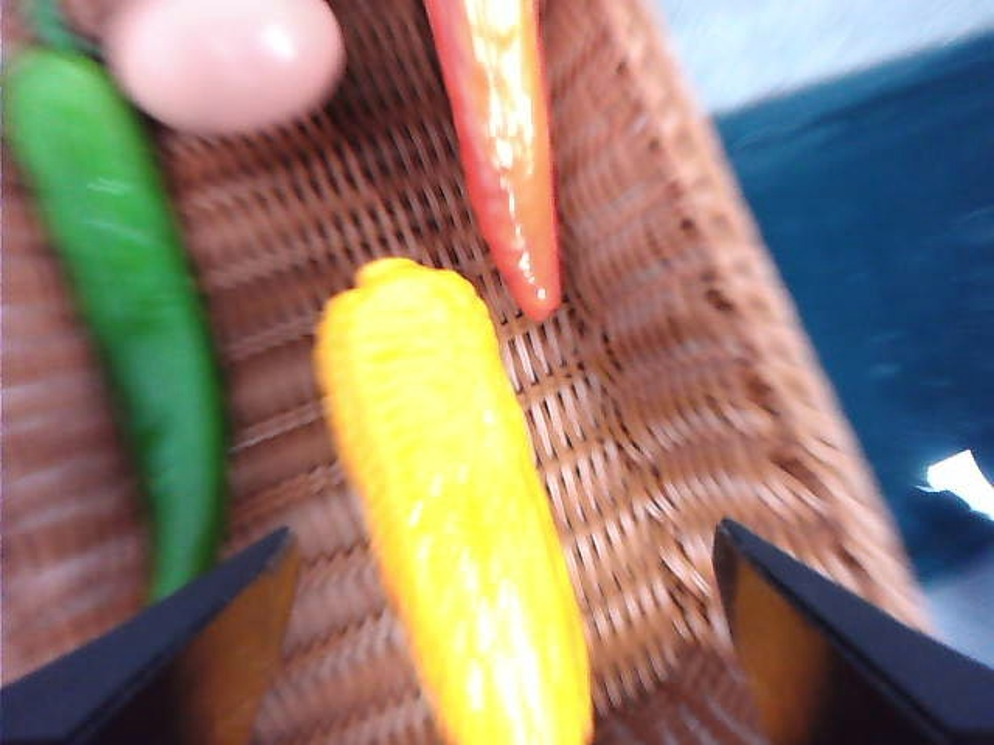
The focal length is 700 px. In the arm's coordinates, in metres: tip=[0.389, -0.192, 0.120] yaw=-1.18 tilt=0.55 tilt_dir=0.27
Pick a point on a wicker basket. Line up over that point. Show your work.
Wicker basket: pixel (668, 404)
Where the gripper would land: (500, 534)
Offset right in the image ≈ 0.050 m
Offset up in the image ≈ 0.035 m
Image right, in the arm's axes = (cos(yaw), sin(yaw)) = (cos(-1.18), sin(-1.18)) = (0.381, -0.925)
Image up, in the arm's axes = (-sin(yaw), cos(yaw)) = (0.925, 0.381)
Move = offset right × image right + offset up × image up = 0.050 × (0.381, -0.925) + 0.035 × (0.925, 0.381) = (0.051, -0.033) m
New position = tip + move = (0.389, -0.192) + (0.051, -0.033) = (0.440, -0.225) m
Distance to move = √(0.051² + (-0.033)²) = 0.061 m
Lined up to begin with (within 0.02 m)? 0.061 ≥ 0.02, so no
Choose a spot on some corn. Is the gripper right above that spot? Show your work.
Corn: pixel (452, 511)
Where the gripper would land: (500, 534)
Offset right in the image ≈ -0.011 m
Offset up in the image ≈ 0.005 m
Image right, in the arm's axes = (cos(yaw), sin(yaw)) = (cos(-1.18), sin(-1.18)) = (0.381, -0.925)
Image up, in the arm's axes = (-sin(yaw), cos(yaw)) = (0.925, 0.381)
Move = offset right × image right + offset up × image up = -0.011 × (0.381, -0.925) + 0.005 × (0.925, 0.381) = (0.000, 0.012) m
New position = tip + move = (0.389, -0.192) + (0.000, 0.012) = (0.389, -0.180) m
Distance to move = √(0.000² + 0.012²) = 0.012 m
Lined up (within 0.02 m)? 0.012 < 0.02, so yes
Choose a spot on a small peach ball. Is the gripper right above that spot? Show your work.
Small peach ball: pixel (227, 58)
Where the gripper would land: (500, 534)
Offset right in the image ≈ -0.072 m
Offset up in the image ≈ 0.124 m
Image right, in the arm's axes = (cos(yaw), sin(yaw)) = (cos(-1.18), sin(-1.18)) = (0.381, -0.925)
Image up, in the arm's axes = (-sin(yaw), cos(yaw)) = (0.925, 0.381)
Move = offset right × image right + offset up × image up = -0.072 × (0.381, -0.925) + 0.124 × (0.925, 0.381) = (0.087, 0.114) m
New position = tip + move = (0.389, -0.192) + (0.087, 0.114) = (0.476, -0.078) m
Distance to move = √(0.087² + 0.114²) = 0.143 m
Lined up (within 0.02 m)? 0.143 ≥ 0.02, so no
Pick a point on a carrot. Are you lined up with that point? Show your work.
Carrot: pixel (497, 140)
Where the gripper would land: (500, 534)
Offset right in the image ≈ 0.001 m
Offset up in the image ≈ 0.104 m
Image right, in the arm's axes = (cos(yaw), sin(yaw)) = (cos(-1.18), sin(-1.18)) = (0.381, -0.925)
Image up, in the arm's axes = (-sin(yaw), cos(yaw)) = (0.925, 0.381)
Move = offset right × image right + offset up × image up = 0.001 × (0.381, -0.925) + 0.104 × (0.925, 0.381) = (0.097, 0.039) m
New position = tip + move = (0.389, -0.192) + (0.097, 0.039) = (0.486, -0.153) m
Distance to move = √(0.097² + 0.039²) = 0.105 m
Lined up (within 0.02 m)? 0.105 ≥ 0.02, so no
